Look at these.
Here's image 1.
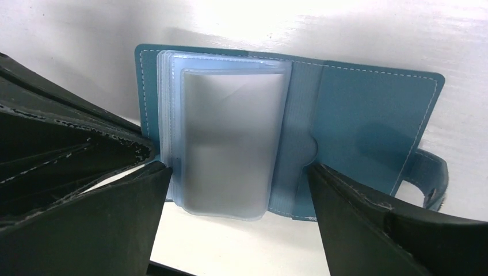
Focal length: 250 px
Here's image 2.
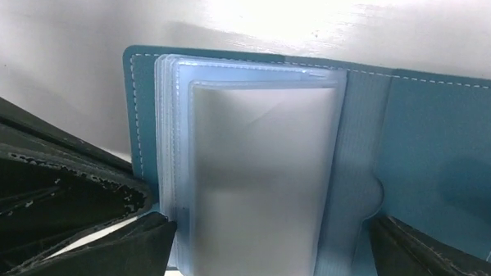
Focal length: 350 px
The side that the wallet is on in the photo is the right.
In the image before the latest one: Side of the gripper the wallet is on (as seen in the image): right
